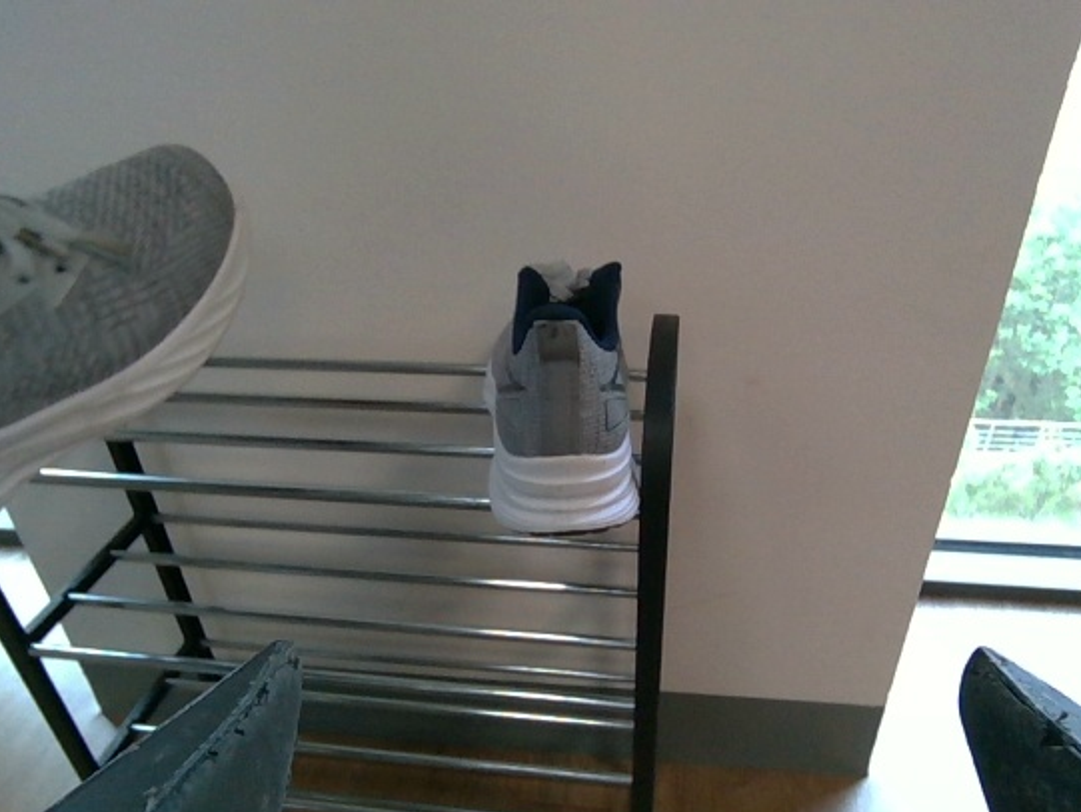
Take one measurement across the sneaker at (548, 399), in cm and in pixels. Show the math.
True size ≈ 7.6 cm
Opposite edges: (487, 404), (626, 393)
Apparent size = √((626 - 487)² + (404 - 393)²) = 139 px
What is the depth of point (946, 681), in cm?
103.1
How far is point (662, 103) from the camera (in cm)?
51.8
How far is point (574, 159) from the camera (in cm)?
54.2
